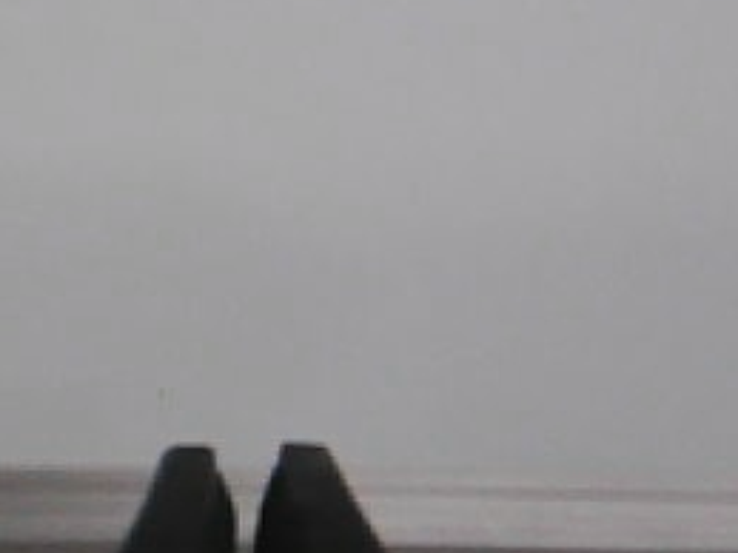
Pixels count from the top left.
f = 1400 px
Input: Tell me how far into the scene the spot at [642, 169] sits, measured from the camera.
Output: Its depth is about 19.8 centimetres.
Input: depth of the spot at [75, 260]
Output: Maybe 19.0 centimetres.
Input: camera to the spot at [671, 178] distance pls
Output: Estimated at 19.8 centimetres.
Input: What distance is the spot at [58, 275] from the camera at?
Output: Somewhere near 19.0 centimetres.
Input: Is distance camera to the spot at [705, 426] smaller than 10 centimetres?
Output: No
